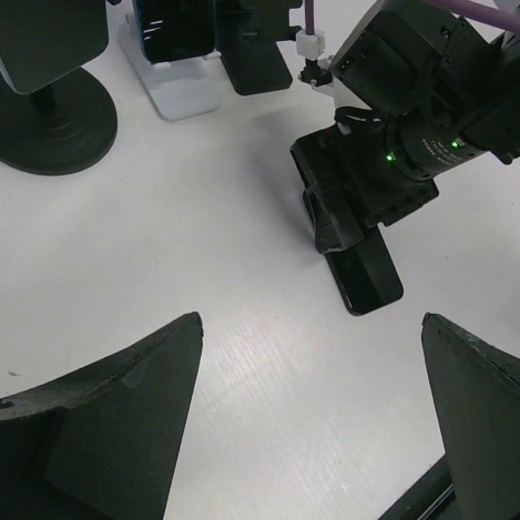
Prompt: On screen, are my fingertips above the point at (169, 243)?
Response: No.

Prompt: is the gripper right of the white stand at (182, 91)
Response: Yes.

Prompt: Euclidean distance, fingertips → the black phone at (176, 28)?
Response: 34.2 cm.

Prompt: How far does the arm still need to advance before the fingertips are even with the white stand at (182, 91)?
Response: 33.4 cm.

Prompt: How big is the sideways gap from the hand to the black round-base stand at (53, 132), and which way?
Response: 22.1 cm left.

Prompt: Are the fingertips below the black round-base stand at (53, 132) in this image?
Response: Yes.

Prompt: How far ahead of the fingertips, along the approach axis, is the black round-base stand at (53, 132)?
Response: 24.1 cm.

